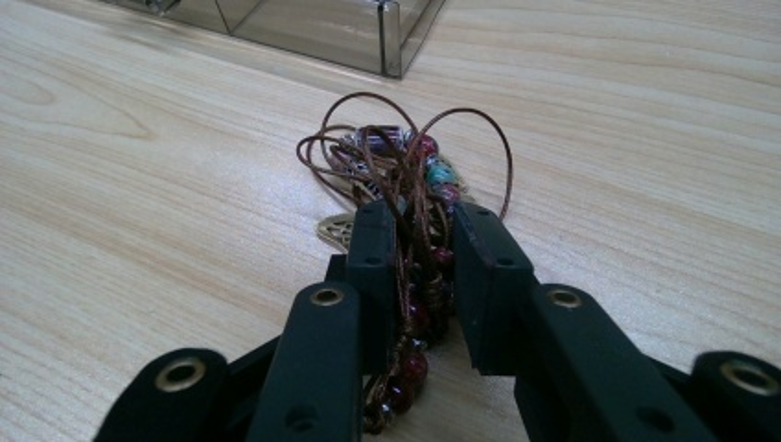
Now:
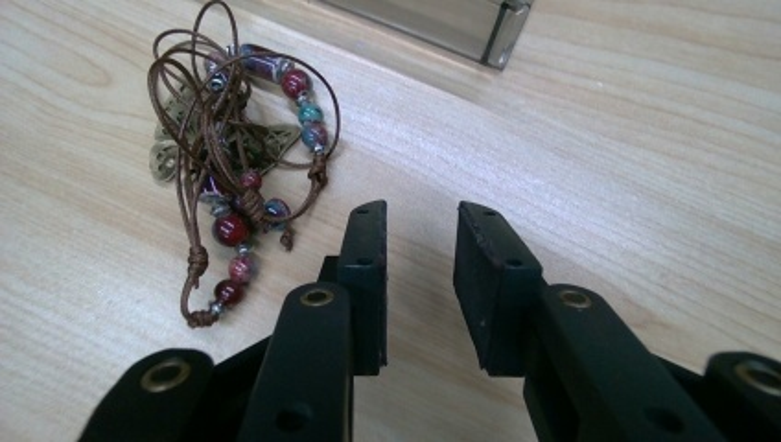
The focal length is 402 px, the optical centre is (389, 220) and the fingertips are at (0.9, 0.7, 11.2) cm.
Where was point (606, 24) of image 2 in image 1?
[493, 46]
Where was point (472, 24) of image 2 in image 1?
[369, 47]
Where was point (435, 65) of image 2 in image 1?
[341, 79]
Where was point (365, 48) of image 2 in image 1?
[282, 70]
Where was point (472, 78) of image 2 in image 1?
[374, 86]
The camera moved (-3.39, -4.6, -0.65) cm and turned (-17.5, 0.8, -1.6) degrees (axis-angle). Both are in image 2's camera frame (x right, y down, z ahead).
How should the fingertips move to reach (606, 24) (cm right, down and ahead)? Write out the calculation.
Match in image 1: (493, 46)
Lens distortion: small
Without the rotation = (493, 46) rotated by (17.5, -0.8, 1.6) degrees = (516, -123)
Parallax in y = -123 - 24 = -147 px
Pixels from centre = -123 - 220 = -343 px
Depth = (focal length * move down - pixels from centre * move ahead) / parallax = (402 * (-4.6) - (-343) * (-0.65)) / (-147) = (-1849.2 - 222.95) / (-147) = -2072.15 / (-147) = 14.1 cm
Right of the camera ≈ 7.7 cm
Down from the camera ≈ -7.0 cm
From the fingertips = (right, down, depth) - fingertips = (7.7, -7.0, 14.1) - (0.9, 0.7, 11.2) = (6.8, -7.7, 2.9) cm
Would closing now pinch that exact spot? no
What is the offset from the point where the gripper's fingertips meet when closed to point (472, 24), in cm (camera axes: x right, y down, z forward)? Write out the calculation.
Match in image 1: (369, 47)
Lens distortion: small
Without the rotation = (369, 47) rotated by (17.5, -0.8, 1.6) degrees = (366, -128)
Parallax in y = -128 - 24 = -152 px
Pixels from centre = -128 - 220 = -348 px
Depth = (focal length * move down - pixels from centre * move ahead) / parallax = (402 * (-4.6) - (-348) * (-0.65)) / (-152) = (-1849.2 - 226.2) / (-152) = -2075.4 / (-152) = 13.7 cm
Right of the camera = (x - centre x) * depth / focal length = (472 - 389) * 13.7 / 402 = 2.8 cm
Down from the camera = (y - centre y) * depth / focal length = (24 - 220) * 13.7 / 402 = -6.7 cm
From the fingertips = (right, down, depth) - fingertips = (2.8, -6.7, 13.7) - (0.9, 0.7, 11.2) = (1.9, -7.4, 2.5) cm
Would closing now pinch that exact spot? no
